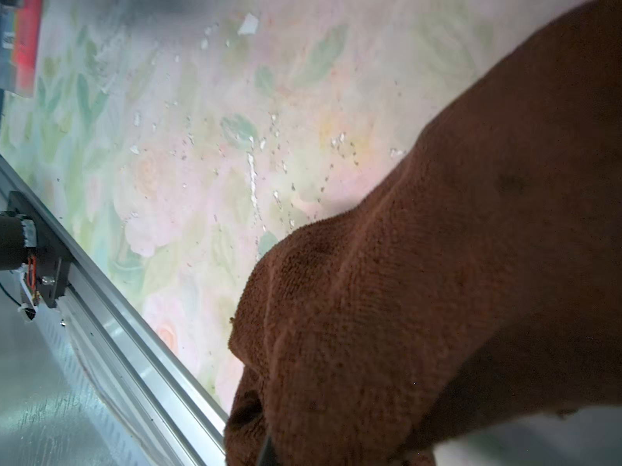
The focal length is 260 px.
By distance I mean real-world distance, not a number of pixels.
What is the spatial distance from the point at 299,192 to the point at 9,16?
537 mm

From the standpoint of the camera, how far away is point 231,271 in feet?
0.57

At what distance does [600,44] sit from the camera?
0.313 ft

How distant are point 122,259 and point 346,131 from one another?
0.23 meters

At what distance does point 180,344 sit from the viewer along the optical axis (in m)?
0.20

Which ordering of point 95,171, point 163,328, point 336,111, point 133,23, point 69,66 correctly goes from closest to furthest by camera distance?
point 336,111
point 163,328
point 133,23
point 95,171
point 69,66

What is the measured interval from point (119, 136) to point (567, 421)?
349mm

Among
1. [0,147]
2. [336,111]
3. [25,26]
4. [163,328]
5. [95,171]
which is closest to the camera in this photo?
[336,111]

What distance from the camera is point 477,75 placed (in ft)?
0.38

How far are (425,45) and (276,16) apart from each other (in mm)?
95

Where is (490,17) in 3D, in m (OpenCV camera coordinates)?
(0.074, -0.083, 0.115)

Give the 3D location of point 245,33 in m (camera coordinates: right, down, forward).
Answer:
(-0.044, -0.123, 0.174)

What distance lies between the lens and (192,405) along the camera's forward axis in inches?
7.56

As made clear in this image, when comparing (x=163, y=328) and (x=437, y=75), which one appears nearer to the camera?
(x=437, y=75)

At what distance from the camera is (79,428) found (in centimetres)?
27.4

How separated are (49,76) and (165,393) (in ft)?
1.33

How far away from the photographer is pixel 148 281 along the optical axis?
219 millimetres

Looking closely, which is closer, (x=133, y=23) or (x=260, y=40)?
(x=260, y=40)

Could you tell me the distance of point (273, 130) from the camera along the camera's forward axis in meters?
0.16

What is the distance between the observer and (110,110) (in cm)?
25.2

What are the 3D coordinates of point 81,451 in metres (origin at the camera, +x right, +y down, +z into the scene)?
(-0.257, 0.228, 0.271)

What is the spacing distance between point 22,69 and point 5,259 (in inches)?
9.91

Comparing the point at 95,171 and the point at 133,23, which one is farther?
the point at 95,171
